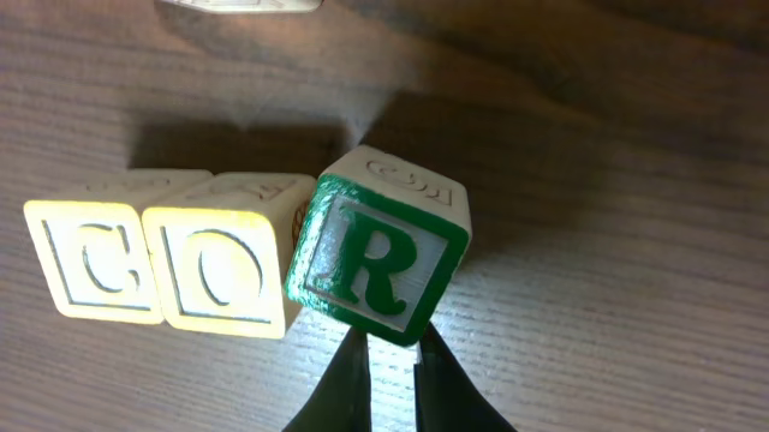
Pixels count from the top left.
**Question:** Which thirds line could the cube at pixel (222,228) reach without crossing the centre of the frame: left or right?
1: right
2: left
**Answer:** 2

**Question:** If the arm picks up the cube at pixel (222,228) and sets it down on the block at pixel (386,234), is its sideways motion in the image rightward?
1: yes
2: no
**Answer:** 1

